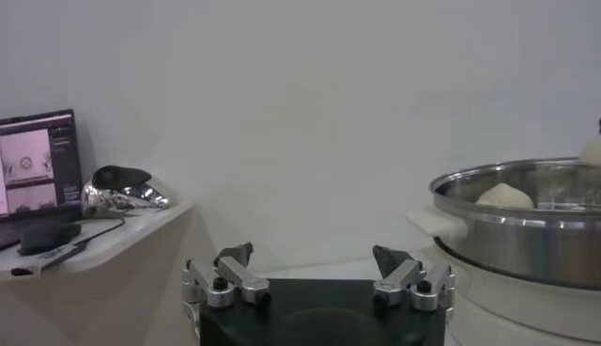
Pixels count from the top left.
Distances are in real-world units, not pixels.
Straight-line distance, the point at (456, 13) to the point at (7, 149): 1085 mm.
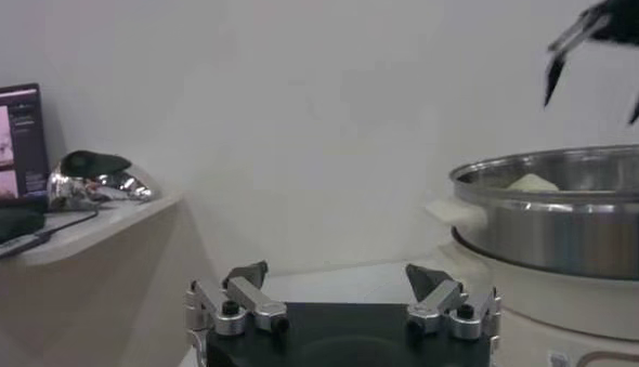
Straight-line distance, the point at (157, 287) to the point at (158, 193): 223 mm.
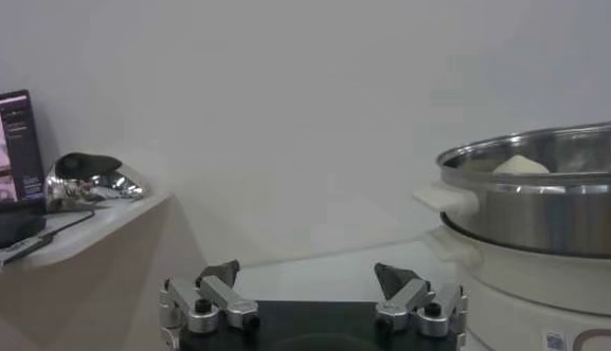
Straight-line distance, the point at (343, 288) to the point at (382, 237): 185 mm.
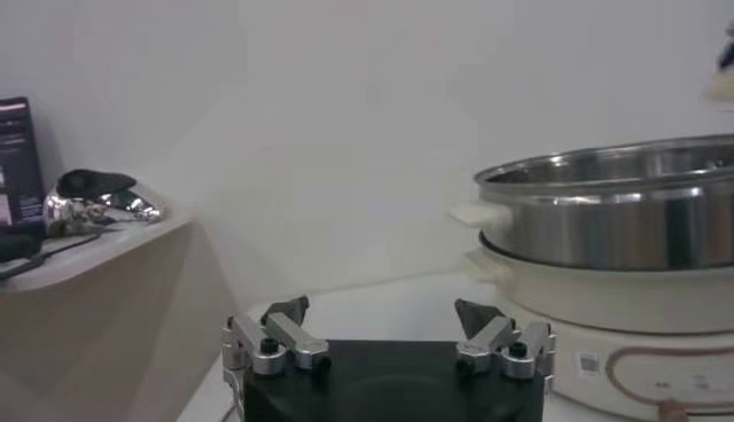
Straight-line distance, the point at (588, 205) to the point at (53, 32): 901 mm.
